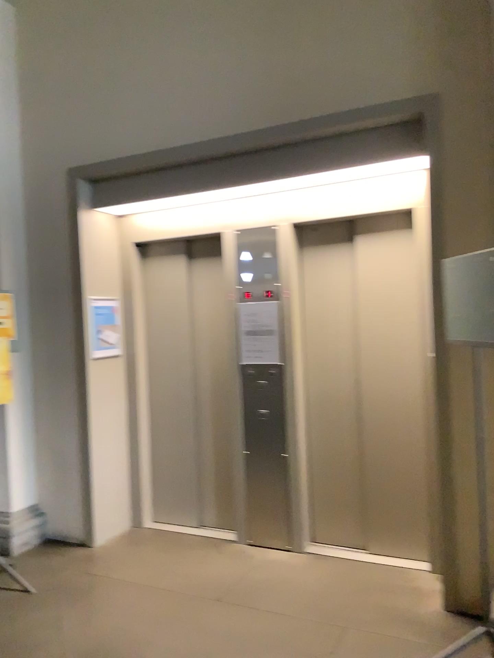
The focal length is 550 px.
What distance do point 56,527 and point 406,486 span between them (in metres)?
2.52

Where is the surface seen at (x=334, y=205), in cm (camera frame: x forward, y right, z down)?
(351, 57, -75)

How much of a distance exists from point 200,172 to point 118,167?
24.1 inches

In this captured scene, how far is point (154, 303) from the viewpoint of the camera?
428 centimetres

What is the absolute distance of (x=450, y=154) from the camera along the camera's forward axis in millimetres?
2818

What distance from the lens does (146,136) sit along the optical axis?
3.65m

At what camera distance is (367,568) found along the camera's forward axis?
3.39 m

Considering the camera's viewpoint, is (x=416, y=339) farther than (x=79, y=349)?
No

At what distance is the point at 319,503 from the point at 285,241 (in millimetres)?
1798

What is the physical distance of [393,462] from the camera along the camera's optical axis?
3.51 meters

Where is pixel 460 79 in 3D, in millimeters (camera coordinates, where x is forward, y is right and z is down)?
(2781, 1089, -1230)

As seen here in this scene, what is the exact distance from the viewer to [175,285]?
4.21 meters

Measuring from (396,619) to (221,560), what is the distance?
1.20 meters

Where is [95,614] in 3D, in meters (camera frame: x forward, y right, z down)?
(2.93, -0.81, 1.57)

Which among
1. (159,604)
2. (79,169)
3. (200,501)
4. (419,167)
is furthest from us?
(200,501)

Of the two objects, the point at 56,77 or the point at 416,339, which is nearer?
the point at 416,339

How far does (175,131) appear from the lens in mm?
3553

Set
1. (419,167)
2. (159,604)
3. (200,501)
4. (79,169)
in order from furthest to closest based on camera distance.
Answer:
(200,501) > (79,169) > (419,167) > (159,604)

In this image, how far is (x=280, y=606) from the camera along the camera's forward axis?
294 cm

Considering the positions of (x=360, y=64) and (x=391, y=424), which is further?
(x=391, y=424)

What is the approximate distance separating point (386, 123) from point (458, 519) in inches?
84.1

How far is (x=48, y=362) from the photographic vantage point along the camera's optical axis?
4035 mm

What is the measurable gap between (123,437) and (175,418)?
0.41m
